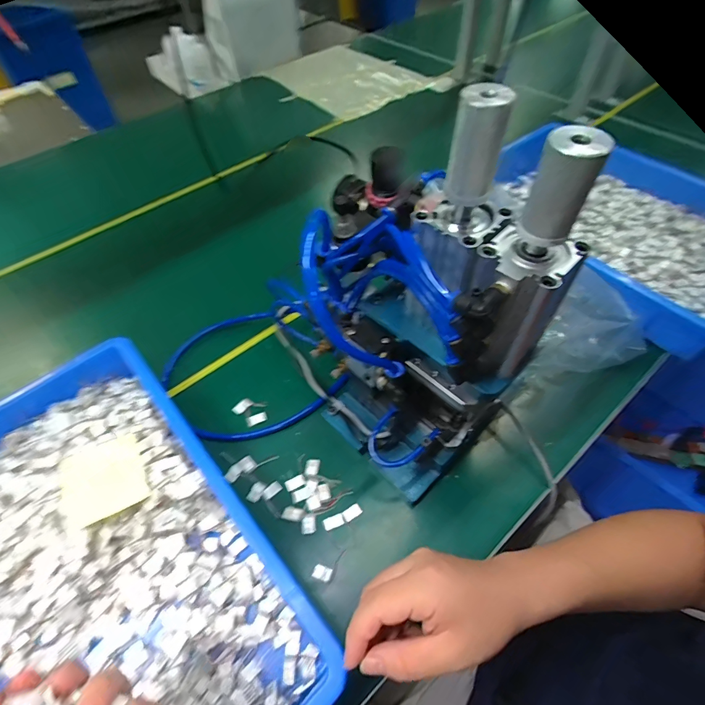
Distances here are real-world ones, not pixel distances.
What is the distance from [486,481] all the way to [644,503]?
481 millimetres

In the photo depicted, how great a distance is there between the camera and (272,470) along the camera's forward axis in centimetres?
44.6

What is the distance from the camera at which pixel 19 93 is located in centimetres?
108.7

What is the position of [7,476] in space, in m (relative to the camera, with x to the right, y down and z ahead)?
(-0.363, 0.131, 0.406)

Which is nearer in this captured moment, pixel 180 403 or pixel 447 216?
pixel 447 216

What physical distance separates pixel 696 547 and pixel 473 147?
376mm

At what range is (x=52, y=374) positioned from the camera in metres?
0.464

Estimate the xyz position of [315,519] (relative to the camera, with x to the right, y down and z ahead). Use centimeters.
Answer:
(-4.0, 17.7, 41.1)

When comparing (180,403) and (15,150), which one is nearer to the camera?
(180,403)

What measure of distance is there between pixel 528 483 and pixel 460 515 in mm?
86

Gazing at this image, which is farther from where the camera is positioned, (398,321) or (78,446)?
(78,446)

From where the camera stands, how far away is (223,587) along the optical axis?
1.218 feet

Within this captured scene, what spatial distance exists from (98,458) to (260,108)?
1114mm

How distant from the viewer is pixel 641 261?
59.6 cm

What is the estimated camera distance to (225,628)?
13.86 inches

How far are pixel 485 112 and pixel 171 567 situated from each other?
17.94 inches

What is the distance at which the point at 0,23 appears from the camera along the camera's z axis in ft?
5.679

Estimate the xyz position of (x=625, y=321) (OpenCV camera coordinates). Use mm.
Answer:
(336, -38, 477)

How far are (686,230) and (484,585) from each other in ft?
2.205

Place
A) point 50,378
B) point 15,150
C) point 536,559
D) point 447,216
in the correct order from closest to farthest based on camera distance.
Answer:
1. point 447,216
2. point 536,559
3. point 50,378
4. point 15,150

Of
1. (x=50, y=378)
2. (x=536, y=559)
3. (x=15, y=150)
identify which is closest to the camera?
(x=536, y=559)

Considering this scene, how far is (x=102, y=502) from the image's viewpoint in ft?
1.256

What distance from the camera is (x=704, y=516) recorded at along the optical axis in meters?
0.360
